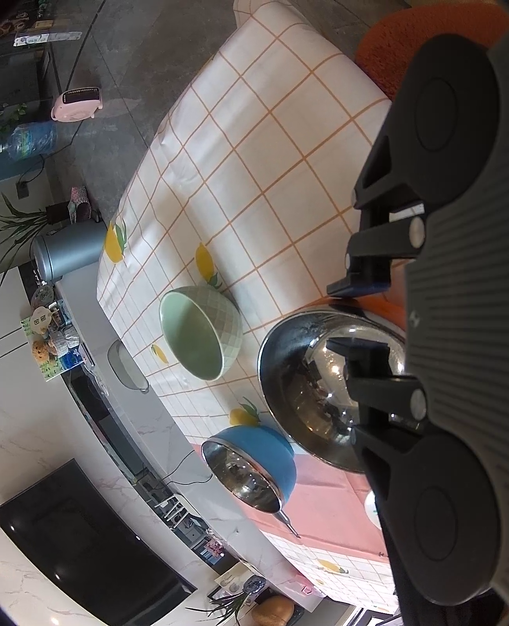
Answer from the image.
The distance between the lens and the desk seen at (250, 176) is 217 mm.
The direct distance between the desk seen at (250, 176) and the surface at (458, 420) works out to 224 mm.
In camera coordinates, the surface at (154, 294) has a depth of 392 mm.
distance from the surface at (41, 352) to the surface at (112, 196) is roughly 903 mm
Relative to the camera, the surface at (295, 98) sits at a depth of 164 mm.
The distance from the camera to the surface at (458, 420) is 42 mm.
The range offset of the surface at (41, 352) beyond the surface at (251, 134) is 1041 mm.
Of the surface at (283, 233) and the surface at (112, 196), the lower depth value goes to the surface at (283, 233).
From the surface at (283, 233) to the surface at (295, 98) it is 107 mm.
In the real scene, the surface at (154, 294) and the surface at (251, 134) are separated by 266 mm, point to point.
